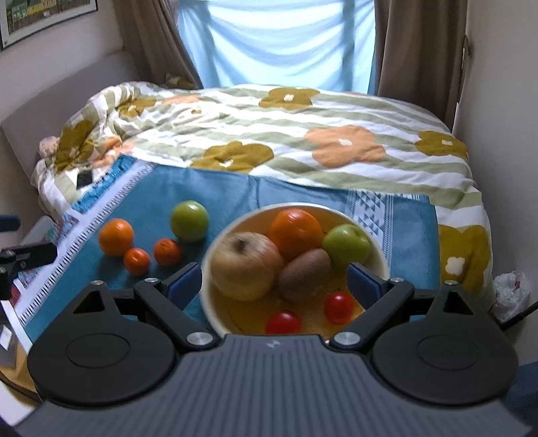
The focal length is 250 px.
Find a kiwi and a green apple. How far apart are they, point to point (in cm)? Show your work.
Kiwi: at (304, 274), depth ~ 23.8 cm
Green apple: at (346, 245), depth ~ 25.6 cm
Gap across the image ~ 5.3 cm
Depth gap = 25.6 - 23.8 = 1.8 cm
Straight-line distance = sqrt(gap across the image**2 + depth gap**2) = sqrt(5.3**2 + 1.8**2) = 5.6 cm
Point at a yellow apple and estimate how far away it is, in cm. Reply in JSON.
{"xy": [245, 266], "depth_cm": 22.9}
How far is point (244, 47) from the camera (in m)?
1.424
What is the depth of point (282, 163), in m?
0.786
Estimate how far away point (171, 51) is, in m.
1.449
